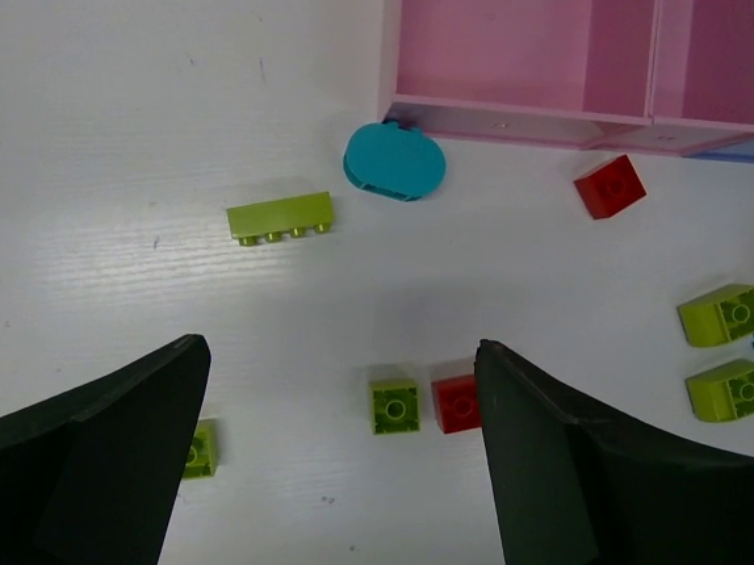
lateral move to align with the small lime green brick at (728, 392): right: 0.27 meters
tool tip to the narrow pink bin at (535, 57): 0.30 meters
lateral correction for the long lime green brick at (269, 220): left
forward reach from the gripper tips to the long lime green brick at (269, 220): 0.15 meters
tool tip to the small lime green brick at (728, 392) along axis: 0.09 meters
